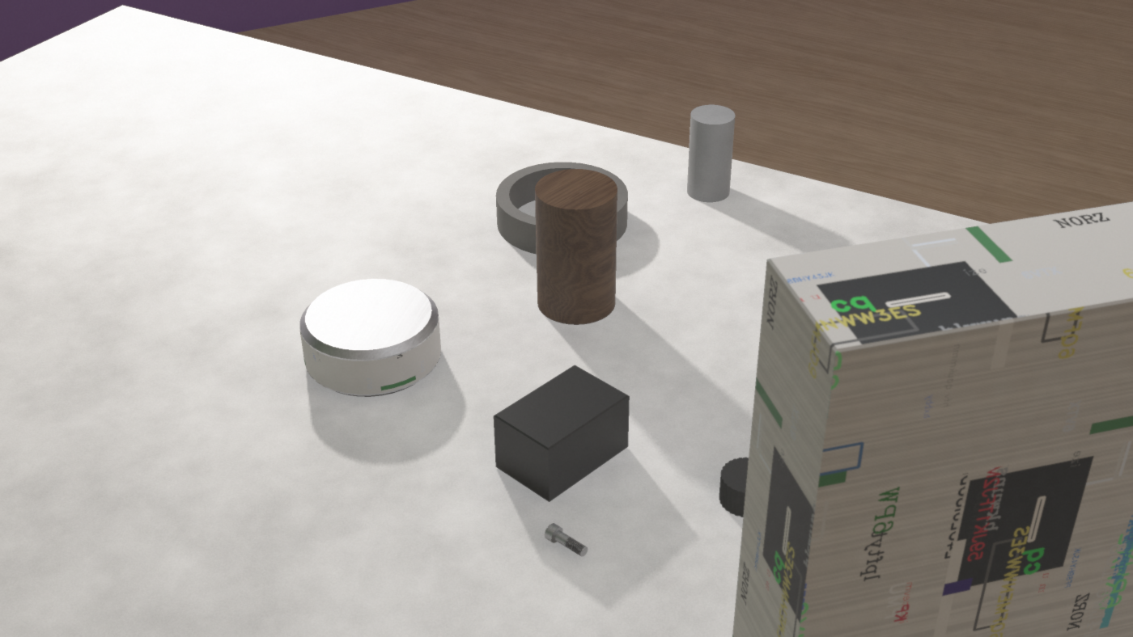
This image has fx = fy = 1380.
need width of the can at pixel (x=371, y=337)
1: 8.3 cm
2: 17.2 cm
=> 1
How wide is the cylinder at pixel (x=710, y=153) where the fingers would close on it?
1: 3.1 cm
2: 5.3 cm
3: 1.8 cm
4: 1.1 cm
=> 1
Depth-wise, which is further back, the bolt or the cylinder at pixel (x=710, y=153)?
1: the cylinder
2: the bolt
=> 1
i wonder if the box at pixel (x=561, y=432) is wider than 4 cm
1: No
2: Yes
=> 2
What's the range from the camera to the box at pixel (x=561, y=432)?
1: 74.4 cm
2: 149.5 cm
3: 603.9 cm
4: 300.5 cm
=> 1
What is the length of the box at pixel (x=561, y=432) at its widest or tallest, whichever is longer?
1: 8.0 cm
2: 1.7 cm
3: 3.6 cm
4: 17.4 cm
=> 1
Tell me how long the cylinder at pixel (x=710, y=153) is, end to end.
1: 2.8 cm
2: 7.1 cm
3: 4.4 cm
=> 2
